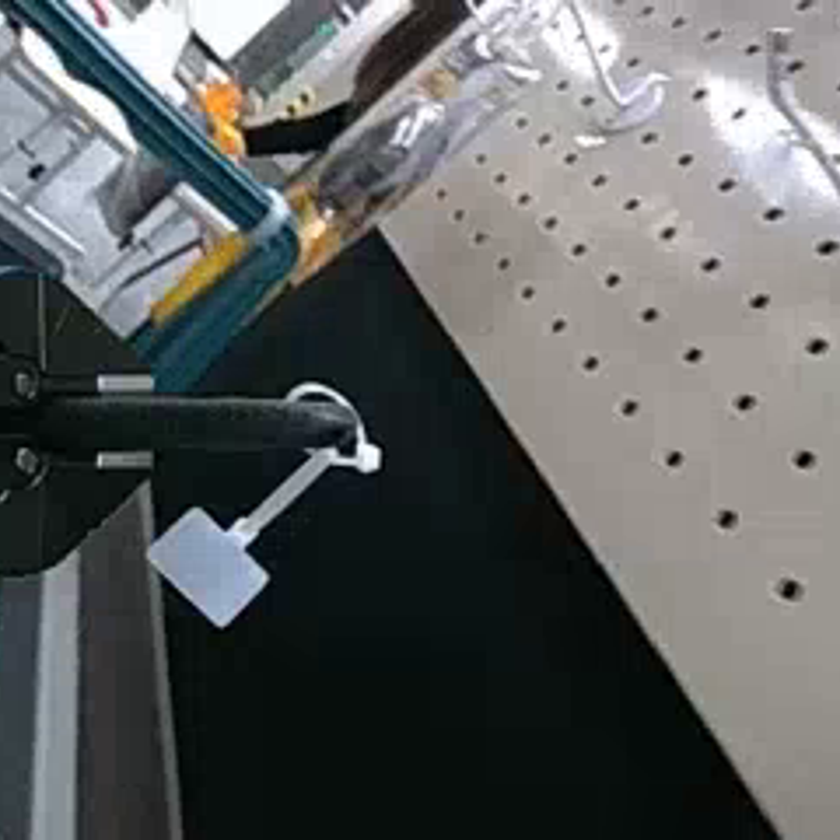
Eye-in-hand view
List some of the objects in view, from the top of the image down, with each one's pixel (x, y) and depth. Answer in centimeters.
clear plastic package: [474, 75], 33.1 cm
white pegboard hook: [635, 103], 36.5 cm

